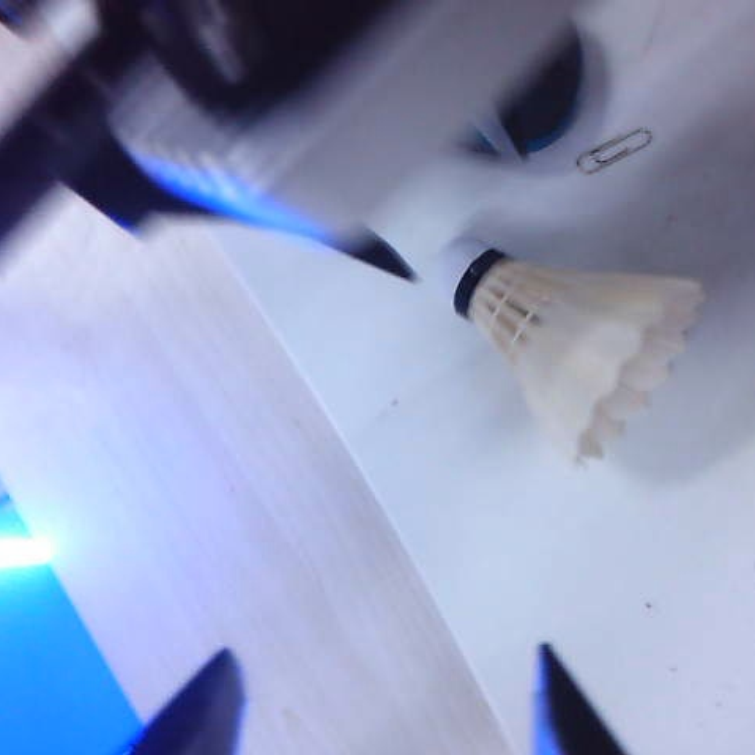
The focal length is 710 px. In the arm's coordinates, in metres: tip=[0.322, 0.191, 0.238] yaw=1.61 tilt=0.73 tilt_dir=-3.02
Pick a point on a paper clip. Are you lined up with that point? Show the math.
Paper clip: pixel (615, 150)
Spot straight below the gripper: (470, 561)
Error right in the image ≈ 0.051 m
Error up in the image ≈ 0.149 m
Image right, in the arm's axes = (cos(yaw), sin(yaw)) = (cos(1.61), sin(1.61)) = (-0.039, 0.999)
Image up, in the arm's axes = (-sin(yaw), cos(yaw)) = (-0.999, -0.039)
Move = error right × image right + error up × image up = 0.051 × (-0.039, 0.999) + 0.149 × (-0.999, -0.039) = (-0.151, 0.045) m
Target = tip + move = (0.322, 0.191) + (-0.151, 0.045) = (0.171, 0.236) m
Distance to move = √((-0.151)² + 0.045²) = 0.158 m
Lined up (within 0.02 m)? 0.158 ≥ 0.02, so no
